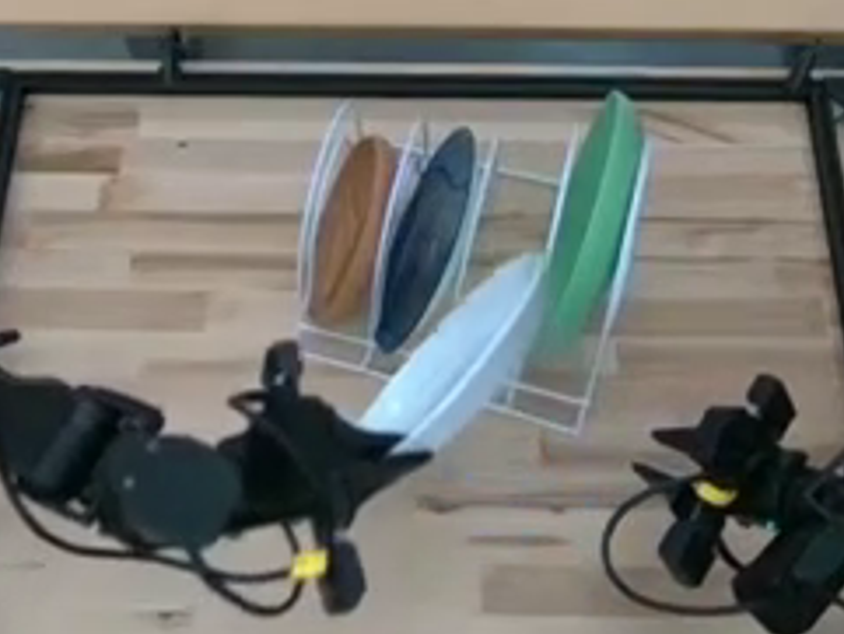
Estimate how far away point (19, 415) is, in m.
0.681
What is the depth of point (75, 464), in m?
0.684
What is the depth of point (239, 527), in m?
0.710
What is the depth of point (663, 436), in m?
0.962
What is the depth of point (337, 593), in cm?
67.8
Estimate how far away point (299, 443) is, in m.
0.666
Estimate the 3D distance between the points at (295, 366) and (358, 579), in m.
0.149
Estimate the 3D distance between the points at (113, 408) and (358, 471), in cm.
16.2
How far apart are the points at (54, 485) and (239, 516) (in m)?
0.115
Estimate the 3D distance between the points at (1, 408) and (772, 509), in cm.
55.4
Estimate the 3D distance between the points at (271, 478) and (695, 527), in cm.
36.1
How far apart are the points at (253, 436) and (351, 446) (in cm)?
7.3
